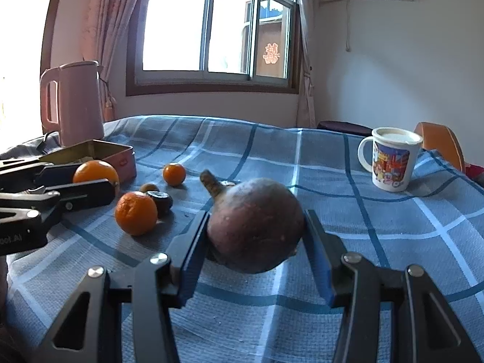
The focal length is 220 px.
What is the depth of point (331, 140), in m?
0.455
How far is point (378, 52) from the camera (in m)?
1.979
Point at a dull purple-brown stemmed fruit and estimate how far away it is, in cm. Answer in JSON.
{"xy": [256, 222], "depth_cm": 9.0}
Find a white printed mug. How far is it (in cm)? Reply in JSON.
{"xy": [396, 146], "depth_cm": 30.5}
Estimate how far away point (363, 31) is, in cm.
201.7
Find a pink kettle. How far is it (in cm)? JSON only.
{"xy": [80, 122], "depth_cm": 43.2}
